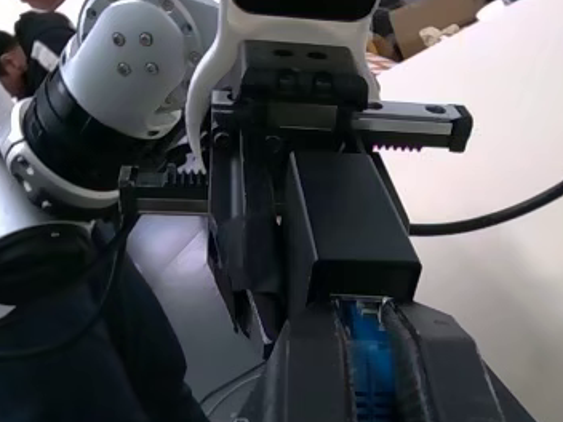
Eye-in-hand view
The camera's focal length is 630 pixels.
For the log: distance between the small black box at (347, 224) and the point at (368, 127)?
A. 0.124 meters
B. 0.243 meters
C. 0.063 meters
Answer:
C
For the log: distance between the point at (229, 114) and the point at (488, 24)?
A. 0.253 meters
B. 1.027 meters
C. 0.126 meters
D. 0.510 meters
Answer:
D
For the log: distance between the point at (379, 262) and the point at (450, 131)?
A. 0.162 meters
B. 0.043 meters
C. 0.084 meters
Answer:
C
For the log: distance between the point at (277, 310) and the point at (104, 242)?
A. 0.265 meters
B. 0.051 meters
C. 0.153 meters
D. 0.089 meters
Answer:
A
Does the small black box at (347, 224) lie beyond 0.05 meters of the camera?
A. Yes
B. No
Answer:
A
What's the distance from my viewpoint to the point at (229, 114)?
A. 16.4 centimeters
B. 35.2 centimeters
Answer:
A
